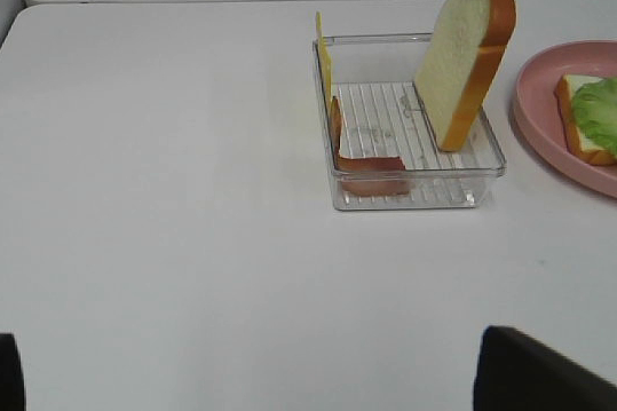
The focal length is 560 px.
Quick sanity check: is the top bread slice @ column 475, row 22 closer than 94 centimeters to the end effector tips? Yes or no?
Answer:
yes
